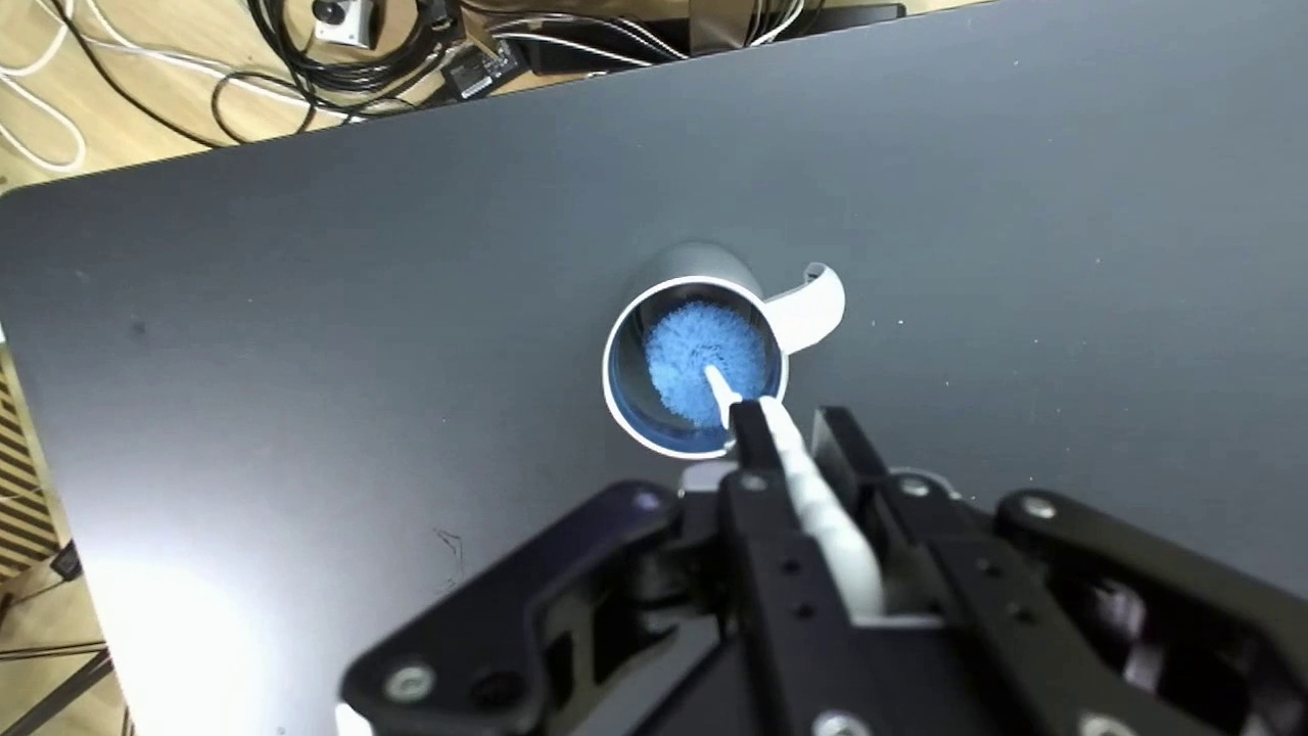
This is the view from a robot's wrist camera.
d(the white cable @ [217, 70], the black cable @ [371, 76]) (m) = 0.278
